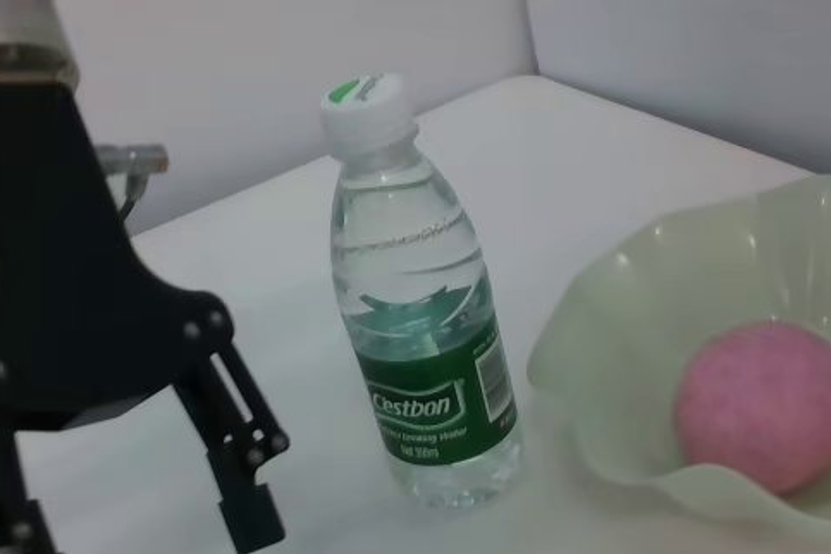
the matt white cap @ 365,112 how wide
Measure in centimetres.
3.1 centimeters
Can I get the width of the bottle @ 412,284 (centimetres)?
5.8 centimeters
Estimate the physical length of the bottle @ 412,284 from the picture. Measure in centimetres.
18.0 centimeters
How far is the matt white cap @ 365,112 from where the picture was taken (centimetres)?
35.4 centimeters
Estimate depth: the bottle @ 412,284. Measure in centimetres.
38.5 centimeters
